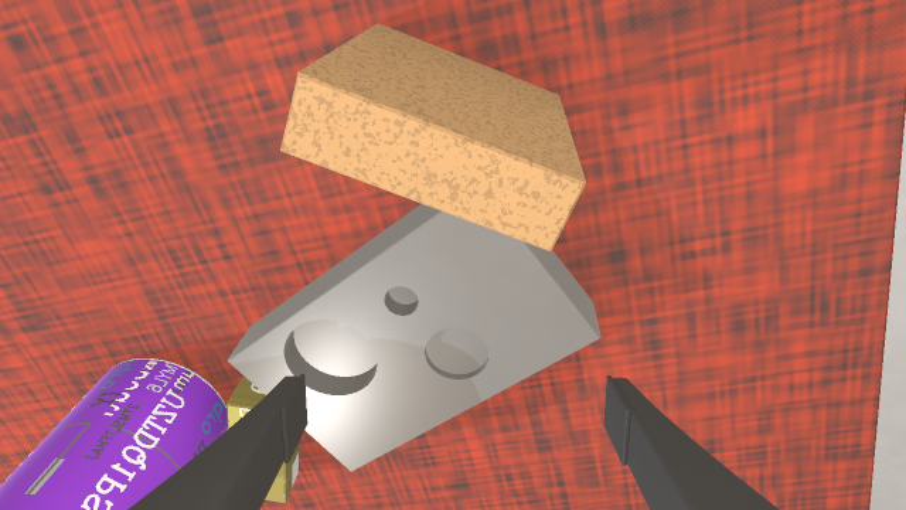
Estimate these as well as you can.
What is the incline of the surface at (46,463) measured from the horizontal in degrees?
90
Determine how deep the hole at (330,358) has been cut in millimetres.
14
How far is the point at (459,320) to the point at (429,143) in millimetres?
121
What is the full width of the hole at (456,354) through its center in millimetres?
28
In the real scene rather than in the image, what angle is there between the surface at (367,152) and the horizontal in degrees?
0
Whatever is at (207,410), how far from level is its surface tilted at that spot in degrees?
90
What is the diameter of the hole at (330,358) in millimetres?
43
